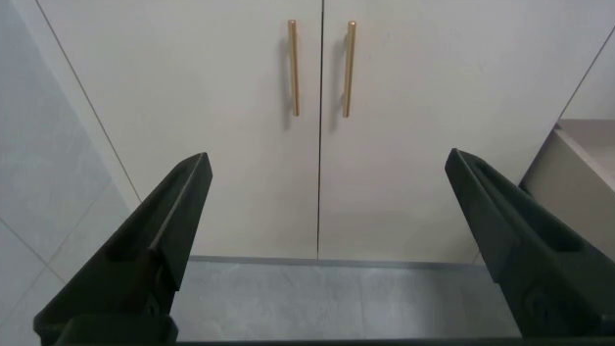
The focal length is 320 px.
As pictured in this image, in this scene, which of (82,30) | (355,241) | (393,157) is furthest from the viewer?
(355,241)

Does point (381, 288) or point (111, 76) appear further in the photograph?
point (381, 288)

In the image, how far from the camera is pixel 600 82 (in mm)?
427

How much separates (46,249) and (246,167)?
1.007 ft

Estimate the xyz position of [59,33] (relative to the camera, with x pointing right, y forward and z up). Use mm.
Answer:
(-315, 400, 176)

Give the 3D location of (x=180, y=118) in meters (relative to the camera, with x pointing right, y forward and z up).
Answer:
(-0.191, 0.480, 0.083)

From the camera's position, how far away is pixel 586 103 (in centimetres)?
44.8

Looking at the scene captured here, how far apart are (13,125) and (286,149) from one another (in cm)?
35.3

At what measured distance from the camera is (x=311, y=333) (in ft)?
2.340

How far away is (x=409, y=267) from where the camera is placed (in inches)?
32.20

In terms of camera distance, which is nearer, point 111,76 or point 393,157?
point 111,76

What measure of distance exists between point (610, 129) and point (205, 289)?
0.850 meters

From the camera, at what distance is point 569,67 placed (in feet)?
1.352

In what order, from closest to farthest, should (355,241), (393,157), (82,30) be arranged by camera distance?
(82,30)
(393,157)
(355,241)

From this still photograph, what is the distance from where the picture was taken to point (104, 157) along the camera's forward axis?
53.7 cm

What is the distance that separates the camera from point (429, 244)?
684 mm

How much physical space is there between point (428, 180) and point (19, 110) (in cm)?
60.2

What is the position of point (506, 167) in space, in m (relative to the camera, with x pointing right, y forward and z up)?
(0.334, 0.530, 0.010)

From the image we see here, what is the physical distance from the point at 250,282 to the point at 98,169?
0.437 meters

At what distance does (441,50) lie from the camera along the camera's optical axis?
401 millimetres

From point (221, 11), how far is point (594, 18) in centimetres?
43.8

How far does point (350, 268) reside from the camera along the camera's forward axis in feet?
2.705

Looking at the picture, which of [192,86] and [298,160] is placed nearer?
[192,86]
